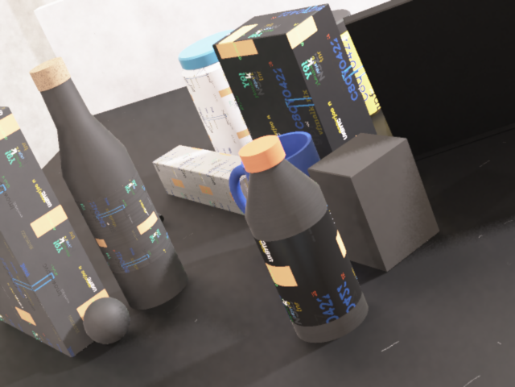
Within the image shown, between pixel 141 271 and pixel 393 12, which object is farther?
pixel 141 271

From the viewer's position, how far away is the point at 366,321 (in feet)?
2.294

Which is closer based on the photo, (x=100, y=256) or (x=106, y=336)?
(x=106, y=336)

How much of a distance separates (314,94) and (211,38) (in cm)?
21.9

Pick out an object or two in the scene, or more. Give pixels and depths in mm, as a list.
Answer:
- bottle (110, 194): 811 mm
- ball (106, 320): 800 mm

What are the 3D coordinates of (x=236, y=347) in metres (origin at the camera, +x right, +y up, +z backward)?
(-0.017, -0.119, -0.738)

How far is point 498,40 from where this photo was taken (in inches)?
30.99

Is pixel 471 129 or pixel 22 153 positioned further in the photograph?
pixel 471 129

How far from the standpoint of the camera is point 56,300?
0.813 metres

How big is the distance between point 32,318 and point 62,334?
0.165 ft

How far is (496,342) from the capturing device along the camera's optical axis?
61.8 cm

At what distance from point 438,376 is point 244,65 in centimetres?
40.2

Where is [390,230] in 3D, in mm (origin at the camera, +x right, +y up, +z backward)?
(104, -29, -745)

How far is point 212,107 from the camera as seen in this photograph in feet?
3.362

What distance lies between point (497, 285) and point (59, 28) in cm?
100.3

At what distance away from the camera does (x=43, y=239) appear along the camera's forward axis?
0.801 m

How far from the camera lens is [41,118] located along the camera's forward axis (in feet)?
12.315

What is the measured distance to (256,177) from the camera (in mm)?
663
